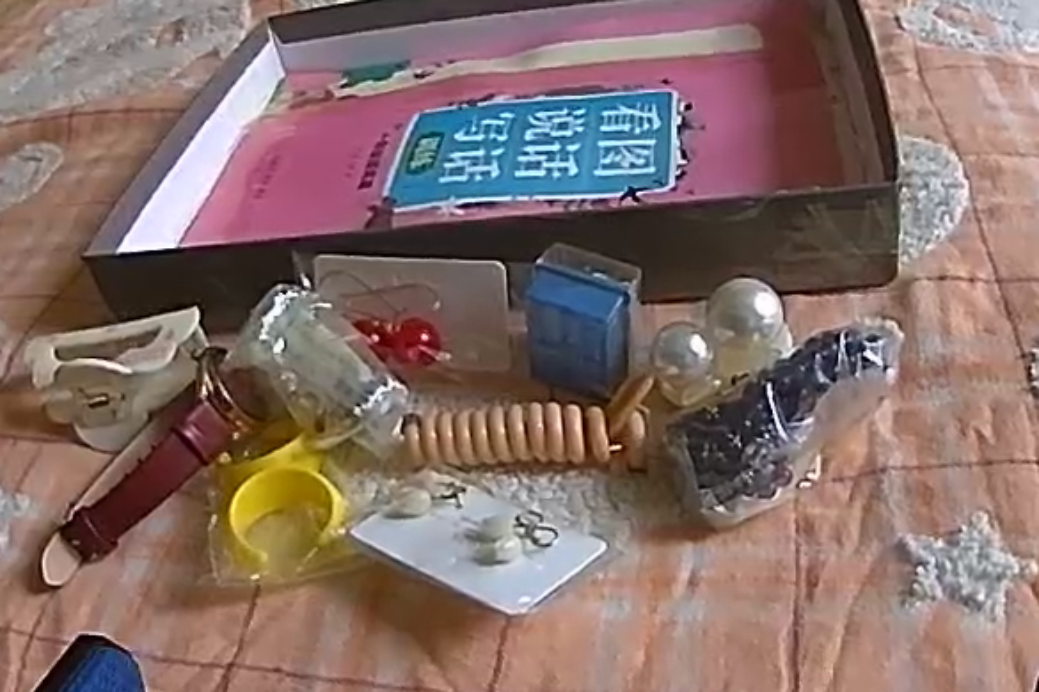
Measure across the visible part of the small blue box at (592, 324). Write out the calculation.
Physical size ≈ 3.4 cm
Edge pixels: (522, 315), (631, 329)
Size in the image = √((631 − 522)² + (329 − 315)²) = 110 px
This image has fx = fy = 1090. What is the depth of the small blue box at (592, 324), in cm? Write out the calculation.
Depth = focal length × physical size ÷ size in the image = 1090 × 3.4 ÷ 110 = 33.7 cm
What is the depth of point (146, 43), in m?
0.663
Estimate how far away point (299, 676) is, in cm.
28.4
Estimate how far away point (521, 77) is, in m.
0.521
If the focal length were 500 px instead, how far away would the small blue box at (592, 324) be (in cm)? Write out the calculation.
Depth = focal length × physical size ÷ size in the image = 500 × 3.4 ÷ 110 = 15.5 cm
